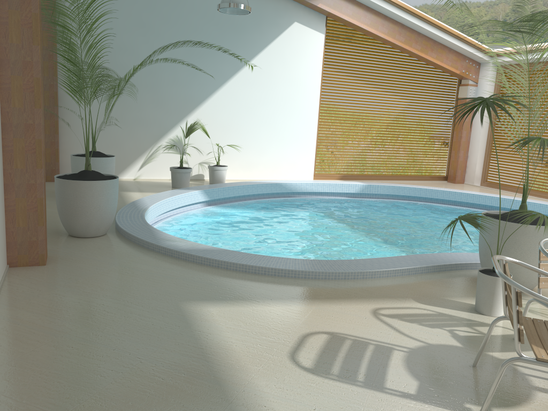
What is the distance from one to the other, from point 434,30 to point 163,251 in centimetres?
890

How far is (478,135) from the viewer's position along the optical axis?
12.0 meters

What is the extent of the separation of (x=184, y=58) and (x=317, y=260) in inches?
250

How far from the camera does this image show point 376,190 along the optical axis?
10.6 meters

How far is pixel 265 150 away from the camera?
34.4ft

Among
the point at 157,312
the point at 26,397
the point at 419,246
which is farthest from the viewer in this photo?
the point at 419,246

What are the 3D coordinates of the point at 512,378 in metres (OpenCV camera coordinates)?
(1.41, 1.02, 2.79)

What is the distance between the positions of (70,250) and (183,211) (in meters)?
3.45

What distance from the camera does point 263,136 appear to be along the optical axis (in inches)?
409

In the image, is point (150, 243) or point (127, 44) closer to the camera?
point (150, 243)

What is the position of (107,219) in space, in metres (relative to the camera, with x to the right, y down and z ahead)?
(-1.82, 0.15, 5.18)

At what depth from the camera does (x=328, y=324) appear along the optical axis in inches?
132

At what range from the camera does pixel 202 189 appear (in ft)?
27.6

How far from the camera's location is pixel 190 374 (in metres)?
2.61

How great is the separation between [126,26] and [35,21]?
551 centimetres

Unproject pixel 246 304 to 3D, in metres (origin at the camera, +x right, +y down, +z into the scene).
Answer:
(-0.21, 0.76, 3.62)

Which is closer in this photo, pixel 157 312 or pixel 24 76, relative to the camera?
pixel 157 312

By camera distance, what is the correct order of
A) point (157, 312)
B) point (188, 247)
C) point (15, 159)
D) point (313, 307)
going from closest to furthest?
point (157, 312), point (313, 307), point (15, 159), point (188, 247)

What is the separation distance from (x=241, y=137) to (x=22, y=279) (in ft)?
22.4

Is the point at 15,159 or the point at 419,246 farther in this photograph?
the point at 419,246

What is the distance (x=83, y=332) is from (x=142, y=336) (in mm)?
374

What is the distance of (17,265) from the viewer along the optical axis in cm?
411

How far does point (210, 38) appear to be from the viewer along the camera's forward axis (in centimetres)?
955
